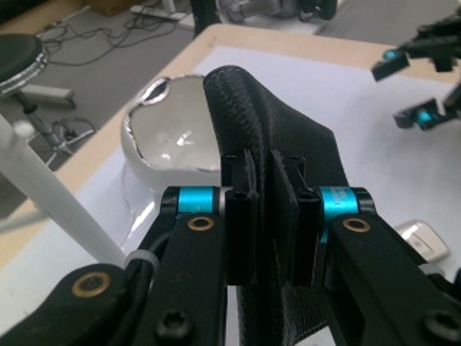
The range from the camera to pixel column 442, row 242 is 28.6 cm.
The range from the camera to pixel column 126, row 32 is 207.9 cm.
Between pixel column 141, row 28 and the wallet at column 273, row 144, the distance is 226.3 cm.
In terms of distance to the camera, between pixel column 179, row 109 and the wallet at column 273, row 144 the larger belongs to pixel column 179, row 109.
